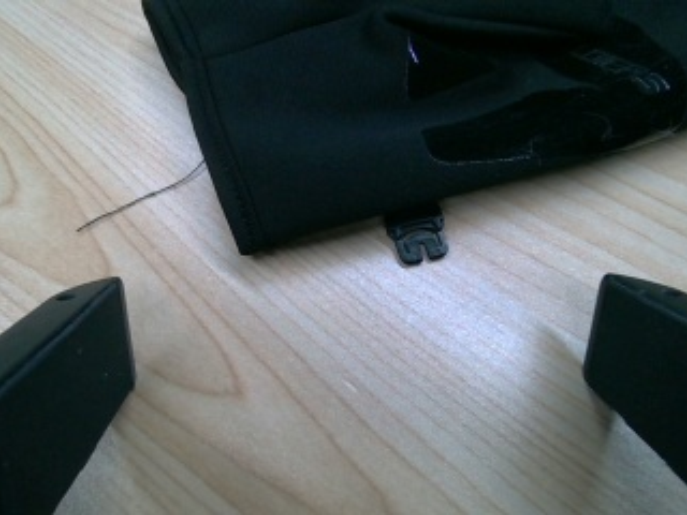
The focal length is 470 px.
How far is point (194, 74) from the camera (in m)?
0.112
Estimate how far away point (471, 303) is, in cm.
10.4
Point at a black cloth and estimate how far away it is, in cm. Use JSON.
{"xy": [376, 106], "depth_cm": 11.4}
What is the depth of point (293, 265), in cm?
10.8
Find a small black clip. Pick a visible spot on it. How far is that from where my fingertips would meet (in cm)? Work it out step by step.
Where the fingertips would meet: at (351, 284), depth ≈ 11.2 cm
Small black clip: at (415, 226), depth ≈ 10.9 cm
Ahead = object depth - fingertip depth = 10.9 - 11.2 = -0.3 cm
Right of the fingertips ≈ 1.5 cm
Down from the fingertips ≈ -1.4 cm
Total distance = √(ahead² + right² + down²) = √((-0.3)² + 1.5² + (-1.4)²) = 2.1 cm
